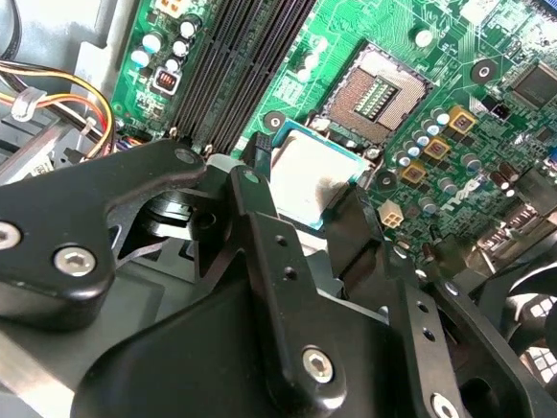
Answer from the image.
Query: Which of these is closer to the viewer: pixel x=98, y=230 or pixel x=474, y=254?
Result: pixel x=98, y=230
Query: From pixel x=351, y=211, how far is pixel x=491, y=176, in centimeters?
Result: 12.0 centimeters
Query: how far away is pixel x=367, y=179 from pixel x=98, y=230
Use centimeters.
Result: 17.0 centimeters
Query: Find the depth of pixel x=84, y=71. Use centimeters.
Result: 19.1 centimeters
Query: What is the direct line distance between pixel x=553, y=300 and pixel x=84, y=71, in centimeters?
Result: 25.3 centimeters
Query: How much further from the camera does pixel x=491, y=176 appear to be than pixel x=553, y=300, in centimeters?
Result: 4.3 centimeters
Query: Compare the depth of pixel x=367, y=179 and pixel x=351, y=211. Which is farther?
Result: pixel x=367, y=179
